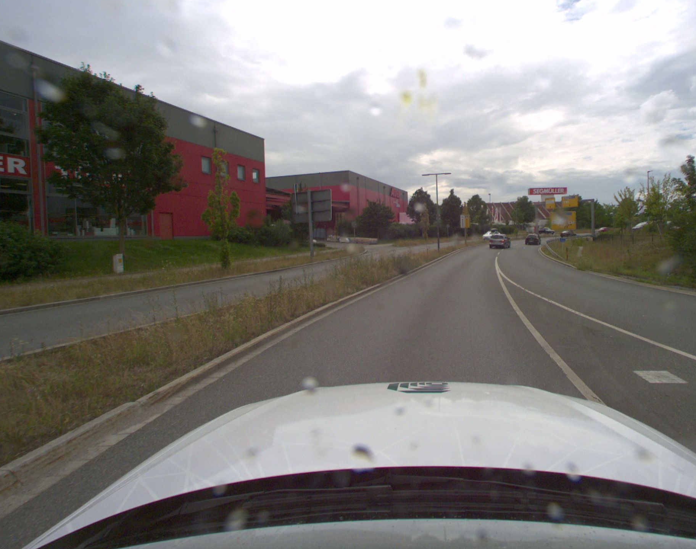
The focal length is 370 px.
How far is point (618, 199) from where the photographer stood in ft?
97.2

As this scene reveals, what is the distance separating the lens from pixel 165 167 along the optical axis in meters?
21.8

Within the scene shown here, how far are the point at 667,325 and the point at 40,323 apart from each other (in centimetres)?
1249

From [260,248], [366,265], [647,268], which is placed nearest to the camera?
[366,265]

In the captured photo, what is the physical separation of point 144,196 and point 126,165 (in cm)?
175

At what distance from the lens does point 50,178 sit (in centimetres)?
2526

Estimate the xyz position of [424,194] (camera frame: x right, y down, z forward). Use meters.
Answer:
(14.38, -14.48, 65.66)

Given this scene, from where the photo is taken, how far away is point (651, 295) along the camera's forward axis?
9.83 meters

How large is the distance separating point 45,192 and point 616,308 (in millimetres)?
29905

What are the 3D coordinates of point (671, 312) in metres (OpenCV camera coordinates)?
(7.30, 0.90, 7.33)

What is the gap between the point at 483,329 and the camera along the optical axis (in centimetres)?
638

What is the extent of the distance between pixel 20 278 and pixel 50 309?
7999 mm

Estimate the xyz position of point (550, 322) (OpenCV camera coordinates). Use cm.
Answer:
(394, 93, 670)

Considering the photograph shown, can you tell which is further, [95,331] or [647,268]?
[647,268]

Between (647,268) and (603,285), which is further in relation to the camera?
(647,268)

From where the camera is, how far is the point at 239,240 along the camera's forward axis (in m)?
33.3

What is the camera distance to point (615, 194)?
29.7 meters

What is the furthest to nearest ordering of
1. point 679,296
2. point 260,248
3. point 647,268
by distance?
point 260,248 → point 647,268 → point 679,296

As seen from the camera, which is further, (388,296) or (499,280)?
(499,280)

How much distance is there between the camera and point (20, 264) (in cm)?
1695

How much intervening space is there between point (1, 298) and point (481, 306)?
11620mm

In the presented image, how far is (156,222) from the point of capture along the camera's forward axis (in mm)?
31379

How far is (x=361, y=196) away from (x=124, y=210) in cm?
4744
